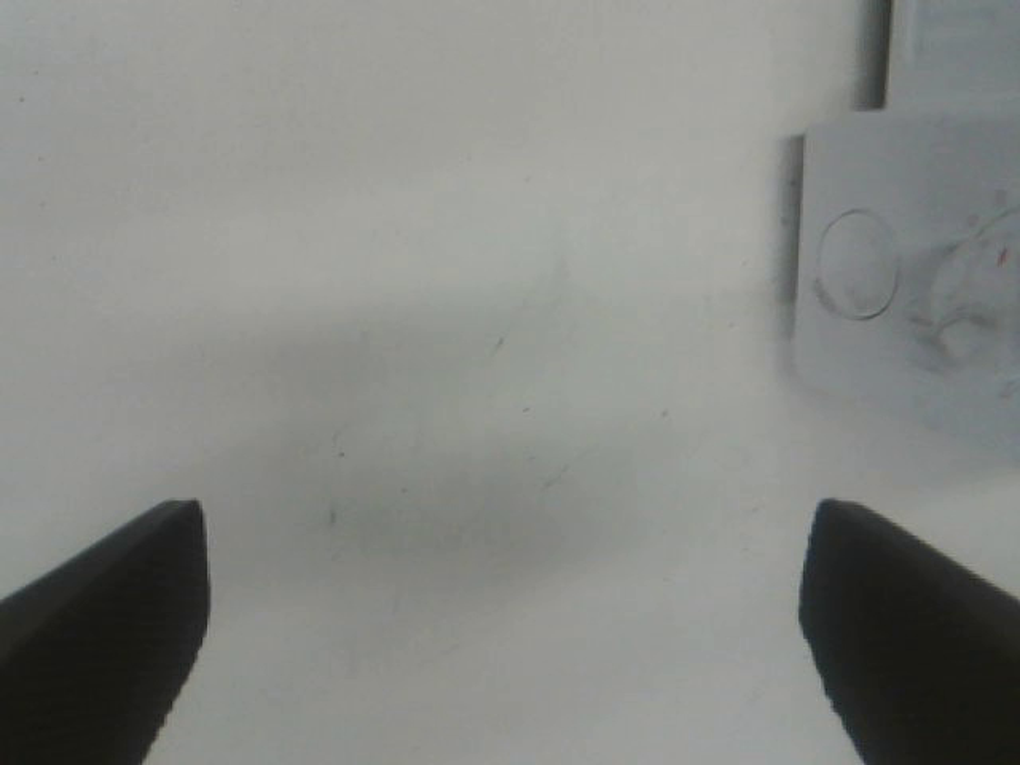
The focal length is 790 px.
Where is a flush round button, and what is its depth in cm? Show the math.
Location: (858, 263)
Opposite edges: (857, 211), (857, 319)
Apparent size = 319 - 211 = 108 px
Physical size ≈ 3.7 cm
Distance = focal length · physical size / apparent size = 790 · 3.7 / 108 = 27.1 cm
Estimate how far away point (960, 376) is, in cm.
23.9
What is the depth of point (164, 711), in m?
0.107
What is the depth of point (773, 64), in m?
0.289
